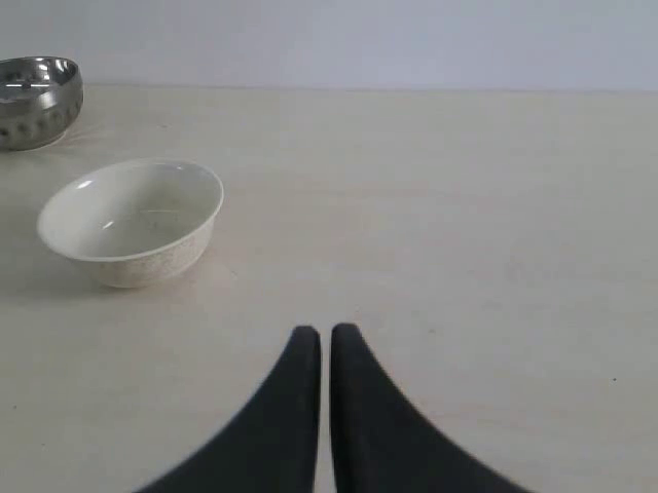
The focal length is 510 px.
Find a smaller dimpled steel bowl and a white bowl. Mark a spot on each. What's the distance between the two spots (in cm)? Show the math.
Smaller dimpled steel bowl: pixel (38, 101), depth ~ 51.0 cm
White bowl: pixel (132, 220), depth ~ 43.3 cm
Gap across the image ~ 17.1 cm
Depth gap = 51.0 - 43.3 = 7.7 cm
Straight-line distance = sqrt(gap across the image**2 + depth gap**2) = sqrt(17.1**2 + 7.7**2) = 18.8 cm
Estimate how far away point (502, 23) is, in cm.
60.1
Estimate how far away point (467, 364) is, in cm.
30.7
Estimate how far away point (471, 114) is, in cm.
59.5
